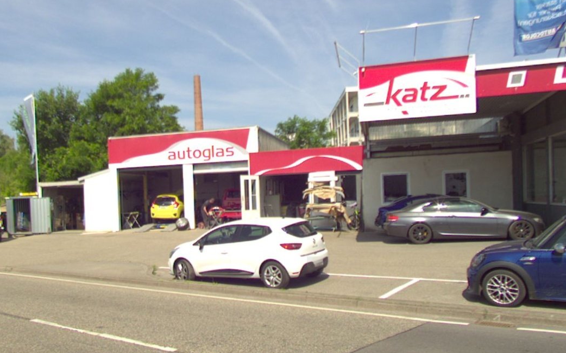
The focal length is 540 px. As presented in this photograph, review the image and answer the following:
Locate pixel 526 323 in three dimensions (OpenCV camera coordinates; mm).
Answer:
(3305, 1986, 7874)

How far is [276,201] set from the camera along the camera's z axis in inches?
1021

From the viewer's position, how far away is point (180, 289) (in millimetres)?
11655

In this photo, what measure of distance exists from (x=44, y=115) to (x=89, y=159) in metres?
4.86

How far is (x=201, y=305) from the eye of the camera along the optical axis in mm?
10230

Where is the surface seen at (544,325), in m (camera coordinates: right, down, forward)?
(3.49, 1.97, 7.76)

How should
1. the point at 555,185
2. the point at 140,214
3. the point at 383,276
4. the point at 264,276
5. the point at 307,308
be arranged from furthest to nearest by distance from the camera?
the point at 140,214 → the point at 555,185 → the point at 383,276 → the point at 264,276 → the point at 307,308

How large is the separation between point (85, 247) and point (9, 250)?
13.4ft

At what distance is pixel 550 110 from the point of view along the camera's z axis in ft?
59.0

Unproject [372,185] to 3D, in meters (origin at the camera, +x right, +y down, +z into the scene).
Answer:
(3.54, 0.39, 22.53)

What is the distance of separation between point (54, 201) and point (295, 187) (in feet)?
47.5

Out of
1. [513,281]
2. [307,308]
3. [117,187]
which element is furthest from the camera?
[117,187]

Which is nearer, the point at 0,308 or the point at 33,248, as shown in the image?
the point at 0,308

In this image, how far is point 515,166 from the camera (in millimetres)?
21275

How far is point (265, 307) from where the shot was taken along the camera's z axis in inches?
385

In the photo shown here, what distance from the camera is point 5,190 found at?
1656 inches

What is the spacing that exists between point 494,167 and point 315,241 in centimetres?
1243

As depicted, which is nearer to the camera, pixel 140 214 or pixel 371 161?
pixel 371 161

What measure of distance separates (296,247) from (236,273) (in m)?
1.49

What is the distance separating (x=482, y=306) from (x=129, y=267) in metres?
11.1

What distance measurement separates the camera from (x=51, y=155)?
38910 mm

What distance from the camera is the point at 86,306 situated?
974cm

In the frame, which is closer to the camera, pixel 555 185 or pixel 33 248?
pixel 555 185
